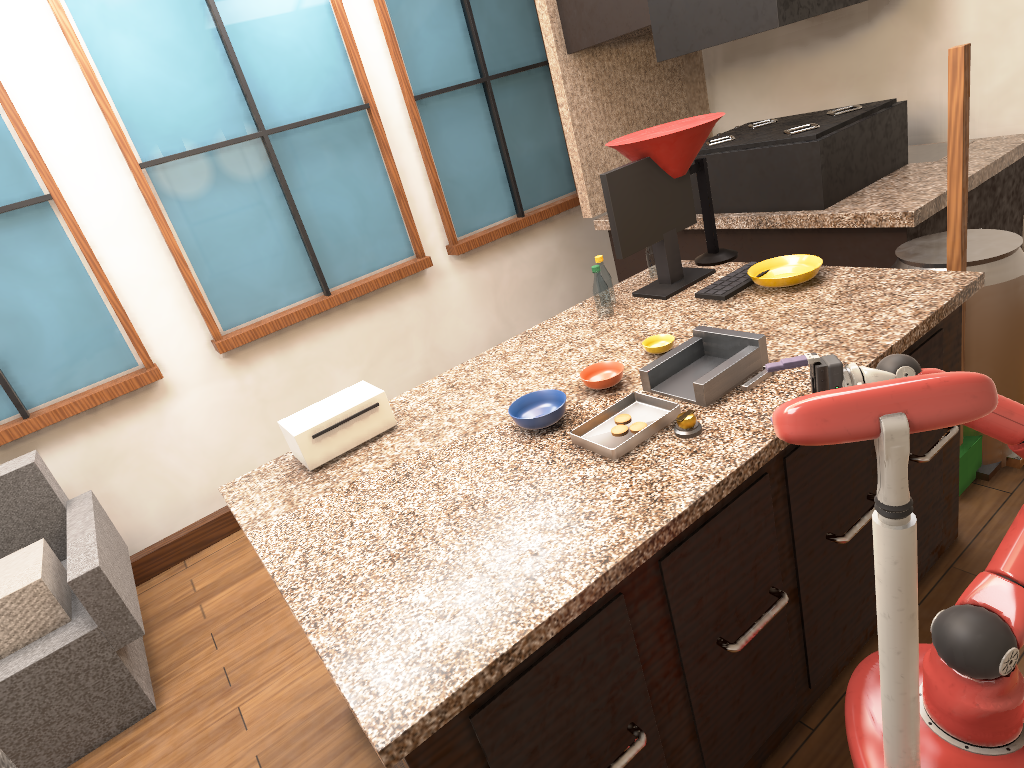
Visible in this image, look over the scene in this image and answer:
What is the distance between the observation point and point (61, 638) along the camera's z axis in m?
2.170

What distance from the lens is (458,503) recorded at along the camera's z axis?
1370 mm

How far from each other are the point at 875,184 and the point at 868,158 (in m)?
0.118

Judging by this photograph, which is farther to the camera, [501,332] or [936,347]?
[501,332]

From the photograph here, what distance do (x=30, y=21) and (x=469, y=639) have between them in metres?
3.231

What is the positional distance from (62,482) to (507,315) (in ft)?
8.755

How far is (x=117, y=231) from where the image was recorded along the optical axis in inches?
117.84

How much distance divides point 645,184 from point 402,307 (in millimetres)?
2126

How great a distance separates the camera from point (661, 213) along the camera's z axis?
7.080ft

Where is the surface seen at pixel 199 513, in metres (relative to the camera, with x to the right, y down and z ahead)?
(-1.698, 0.704, 3.444)

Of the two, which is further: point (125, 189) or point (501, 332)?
point (501, 332)

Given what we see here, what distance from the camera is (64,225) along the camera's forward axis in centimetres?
287.5

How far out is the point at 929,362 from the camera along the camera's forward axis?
1684mm

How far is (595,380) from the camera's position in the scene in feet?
5.643

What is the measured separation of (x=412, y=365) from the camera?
13.143 feet

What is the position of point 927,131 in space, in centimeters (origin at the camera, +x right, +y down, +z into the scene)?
(211.4, -128.5, 322.4)

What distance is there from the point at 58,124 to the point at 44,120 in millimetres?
50

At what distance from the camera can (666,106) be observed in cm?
384.7

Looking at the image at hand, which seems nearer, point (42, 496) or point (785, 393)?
point (785, 393)

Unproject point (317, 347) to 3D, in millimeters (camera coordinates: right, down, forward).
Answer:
(-1117, -210, 3640)

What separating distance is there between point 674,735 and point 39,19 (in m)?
3.555

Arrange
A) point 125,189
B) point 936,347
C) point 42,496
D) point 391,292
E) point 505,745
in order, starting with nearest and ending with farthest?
point 505,745, point 936,347, point 42,496, point 125,189, point 391,292

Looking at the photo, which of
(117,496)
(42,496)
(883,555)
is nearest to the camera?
(883,555)
